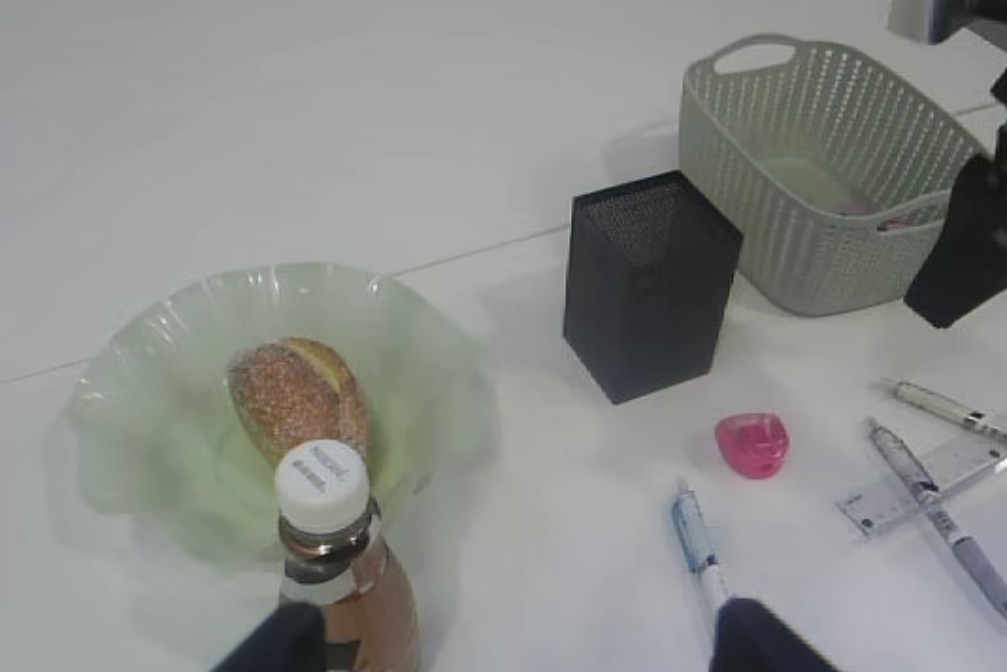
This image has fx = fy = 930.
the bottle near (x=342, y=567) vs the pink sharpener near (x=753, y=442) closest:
The bottle.
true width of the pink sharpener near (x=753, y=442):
39 mm.
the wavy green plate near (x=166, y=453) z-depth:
523 mm.
